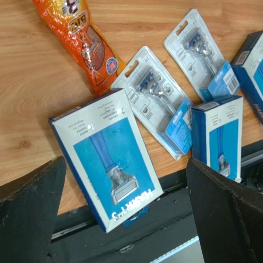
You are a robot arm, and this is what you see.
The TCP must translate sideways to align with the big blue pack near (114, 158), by 2.0 centimeters to the left.
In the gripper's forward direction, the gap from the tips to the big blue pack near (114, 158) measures 11.6 centimeters.
